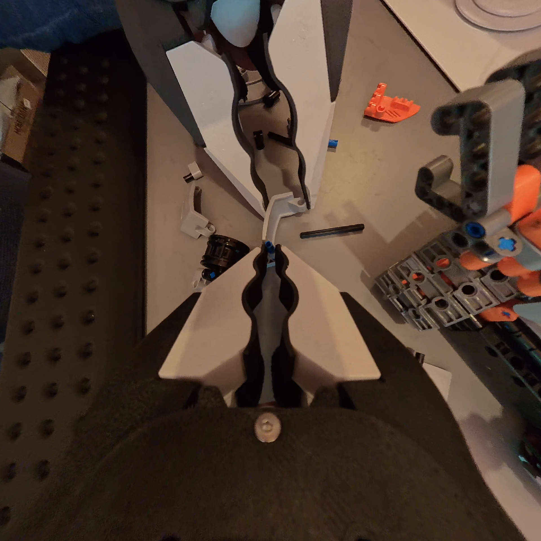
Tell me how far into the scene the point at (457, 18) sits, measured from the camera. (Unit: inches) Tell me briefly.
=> Looking through the camera, the point at (457, 18) is about 8.1 inches away.
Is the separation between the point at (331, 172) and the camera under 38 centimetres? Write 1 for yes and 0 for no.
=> 1
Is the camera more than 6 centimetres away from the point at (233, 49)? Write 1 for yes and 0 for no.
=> 1
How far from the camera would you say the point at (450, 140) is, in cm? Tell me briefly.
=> In camera coordinates, the point at (450, 140) has a depth of 18.1 centimetres.
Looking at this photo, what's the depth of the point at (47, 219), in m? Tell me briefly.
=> Relative to the camera, the point at (47, 219) sits at a depth of 0.181 metres.
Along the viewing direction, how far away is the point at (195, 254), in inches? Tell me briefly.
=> Relative to the camera, the point at (195, 254) sits at a depth of 7.2 inches.
